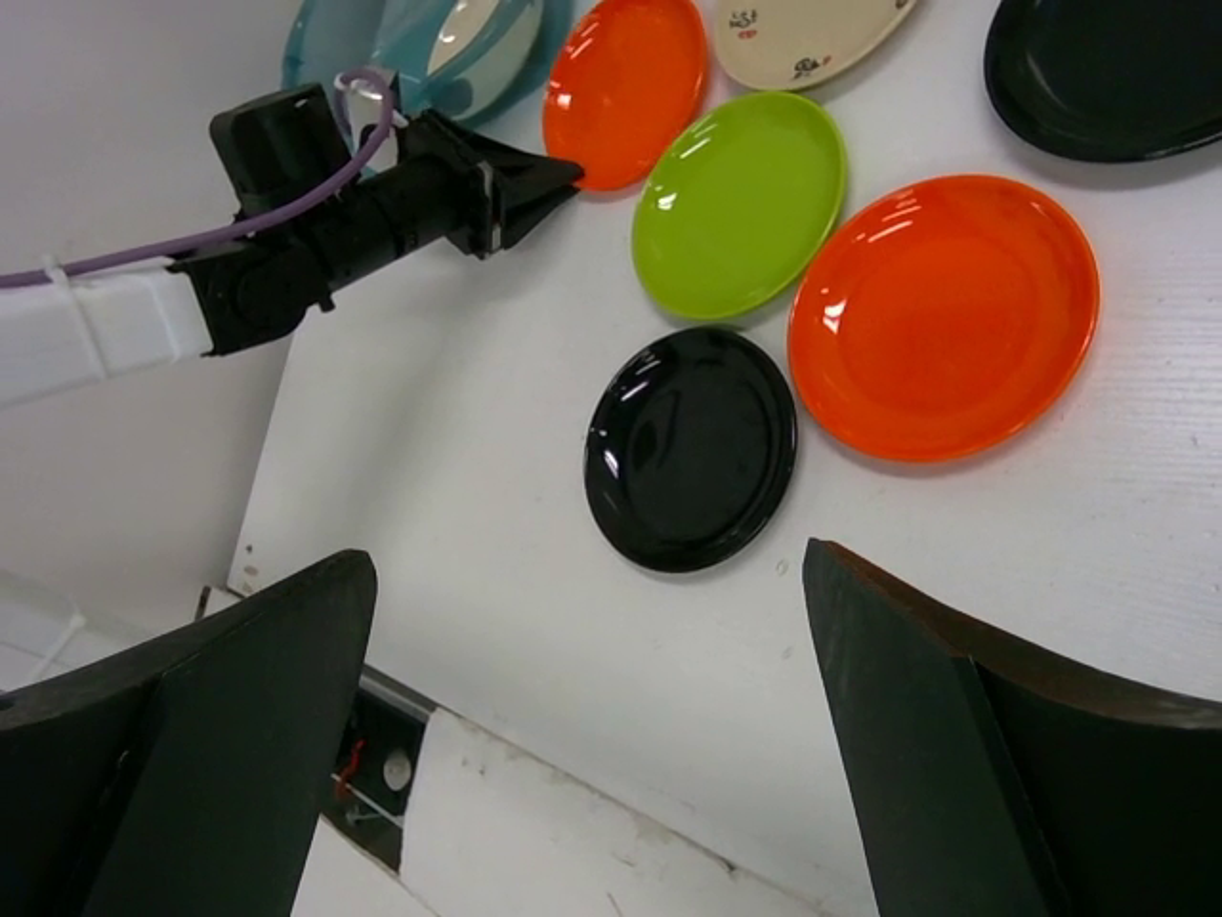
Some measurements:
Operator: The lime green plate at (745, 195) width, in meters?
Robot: Approx. 0.150 m.
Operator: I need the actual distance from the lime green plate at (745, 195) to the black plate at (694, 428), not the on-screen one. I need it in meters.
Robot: Approx. 0.152 m.
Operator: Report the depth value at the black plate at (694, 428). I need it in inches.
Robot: Approx. 18.4 in.
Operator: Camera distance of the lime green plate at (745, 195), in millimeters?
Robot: Approx. 477 mm.
